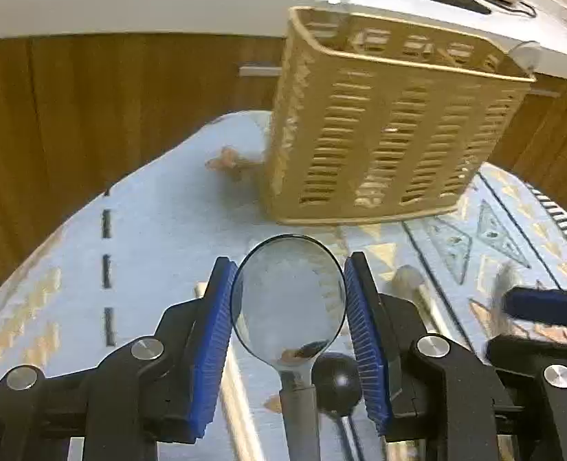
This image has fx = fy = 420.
Q: What is the distance between the camera and the point at <495, 53>?
A: roughly 30.1 cm
Q: What's the range from the camera to the point at <40, 297>?
A: roughly 23.8 cm
Q: camera distance: the point at <139, 116> less than the point at <78, 215>?
A: no
Q: Distance of the point at <219, 360> relative to the point at <78, 215>?
A: roughly 23.5 cm
Q: Which sits in front relative to the camera, the point at <541, 106> or the point at <219, 360>?
A: the point at <219, 360>
Q: What's the distance to the point at <133, 24> from the camera position?
A: roughly 34.7 cm
Q: Estimate how far the point at <40, 297> lies from the point at <139, 116> in the physical scene.
A: roughly 26.9 cm
